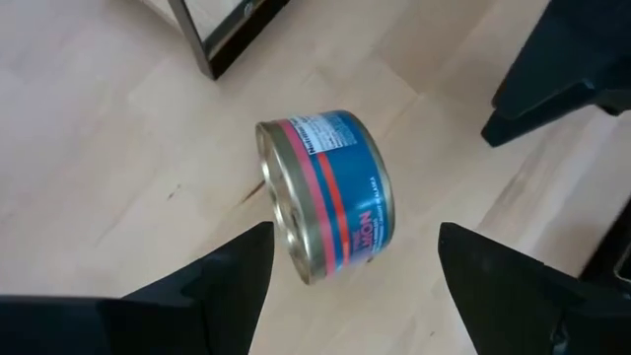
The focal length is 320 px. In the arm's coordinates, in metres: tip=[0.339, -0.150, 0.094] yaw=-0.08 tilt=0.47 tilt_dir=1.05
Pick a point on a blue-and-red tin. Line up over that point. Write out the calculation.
Blue-and-red tin: at (329, 193)
Where the gripper would land: (333, 231)
Error right in the picture ≈ -0.002 m
Error up in the picture ≈ 0.015 m
Picture right, in the arm's axes = (cos(yaw), sin(yaw)) = (cos(-0.08), sin(-0.08)) = (0.997, -0.080)
Picture up, in the arm's axes = (-sin(yaw), cos(yaw)) = (0.080, 0.997)
Move = error right * picture right + error up * picture up = -0.002 * (0.997, -0.080) + 0.015 * (0.080, 0.997) = (-0.001, 0.015) m
Goal = tip + move = (0.339, -0.150) + (-0.001, 0.015) = (0.338, -0.135) m
Length of the move = sqrt((-0.001)^2 + 0.015^2) = 0.015 m
Lined up already (within 0.02 m)? 0.015 < 0.02, so yes
